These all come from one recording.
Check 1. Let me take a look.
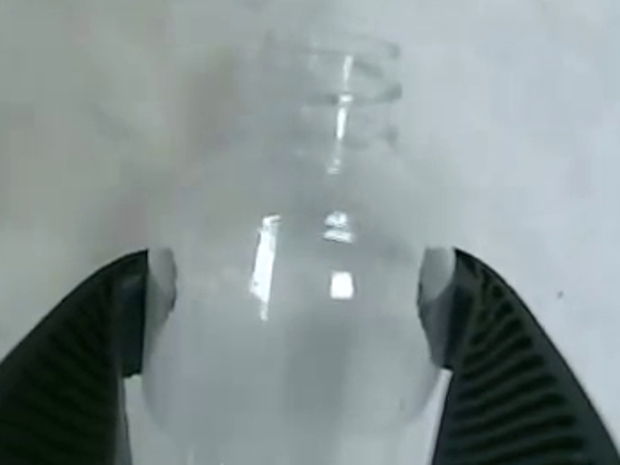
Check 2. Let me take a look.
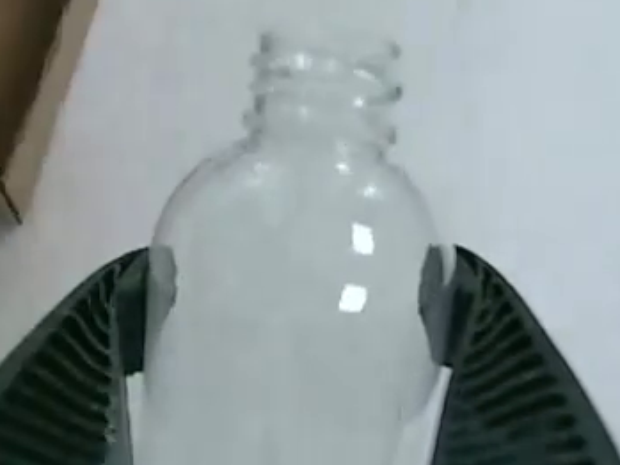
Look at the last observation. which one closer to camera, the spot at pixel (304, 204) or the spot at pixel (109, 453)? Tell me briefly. The closer one is the spot at pixel (109, 453).
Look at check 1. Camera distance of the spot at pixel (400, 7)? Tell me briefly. That's 12.5 cm.
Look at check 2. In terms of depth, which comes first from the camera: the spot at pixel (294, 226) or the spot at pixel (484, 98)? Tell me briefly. That would be the spot at pixel (294, 226).
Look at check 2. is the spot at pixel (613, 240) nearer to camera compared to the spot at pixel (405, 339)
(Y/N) N
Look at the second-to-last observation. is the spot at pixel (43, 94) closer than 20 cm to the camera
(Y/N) Y
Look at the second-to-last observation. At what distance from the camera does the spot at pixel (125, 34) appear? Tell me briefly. The camera is 12.8 cm from the spot at pixel (125, 34).
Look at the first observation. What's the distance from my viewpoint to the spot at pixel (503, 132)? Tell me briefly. Roughly 13.2 cm from the viewpoint.
